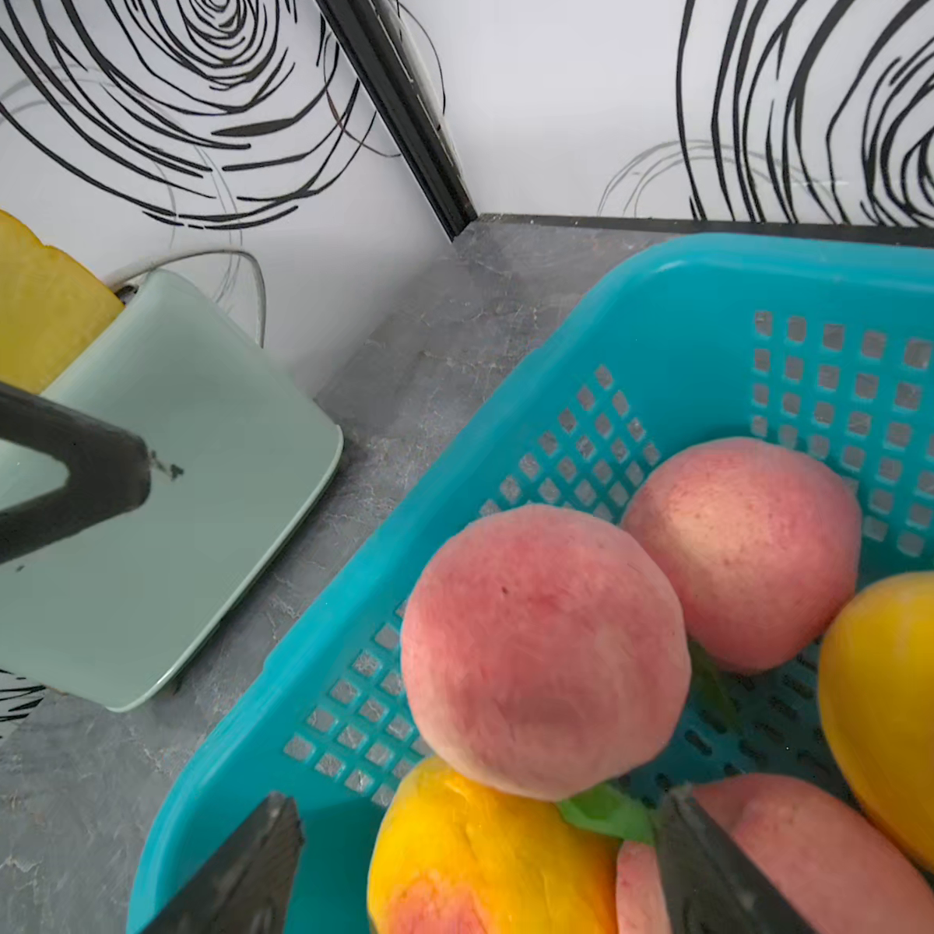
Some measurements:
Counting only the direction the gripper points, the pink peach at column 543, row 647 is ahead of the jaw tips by 1 inch.
